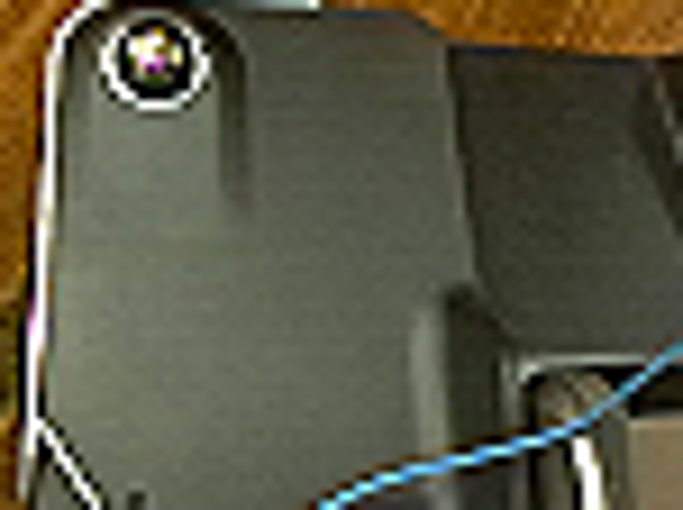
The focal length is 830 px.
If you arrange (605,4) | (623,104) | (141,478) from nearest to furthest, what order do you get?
1. (141,478)
2. (623,104)
3. (605,4)

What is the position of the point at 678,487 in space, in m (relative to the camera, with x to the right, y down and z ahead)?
(0.140, 0.097, 0.328)

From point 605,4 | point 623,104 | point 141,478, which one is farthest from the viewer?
point 605,4

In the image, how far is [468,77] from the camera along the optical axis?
56.0 centimetres

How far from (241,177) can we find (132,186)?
5.7 centimetres

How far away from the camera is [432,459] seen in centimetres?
42.2

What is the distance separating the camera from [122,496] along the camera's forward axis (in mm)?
416

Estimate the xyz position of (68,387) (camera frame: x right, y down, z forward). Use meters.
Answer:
(-0.135, 0.067, 0.432)

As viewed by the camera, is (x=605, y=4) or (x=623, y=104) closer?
(x=623, y=104)

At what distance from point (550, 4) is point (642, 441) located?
56.4cm

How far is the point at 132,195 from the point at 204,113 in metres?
0.061

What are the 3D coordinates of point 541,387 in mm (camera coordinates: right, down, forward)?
(107, 70, 428)

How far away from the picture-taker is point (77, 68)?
47.2 cm

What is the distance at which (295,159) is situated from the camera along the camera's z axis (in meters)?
0.474

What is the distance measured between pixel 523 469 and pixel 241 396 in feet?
0.496

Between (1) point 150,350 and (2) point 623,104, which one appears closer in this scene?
(1) point 150,350

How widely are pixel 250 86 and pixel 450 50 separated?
156mm

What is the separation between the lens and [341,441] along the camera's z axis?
1.405 ft

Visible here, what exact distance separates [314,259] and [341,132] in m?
0.079

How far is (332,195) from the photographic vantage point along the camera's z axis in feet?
1.539

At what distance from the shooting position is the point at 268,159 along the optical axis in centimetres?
47.2

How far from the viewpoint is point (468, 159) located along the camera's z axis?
531 mm

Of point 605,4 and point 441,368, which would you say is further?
point 605,4
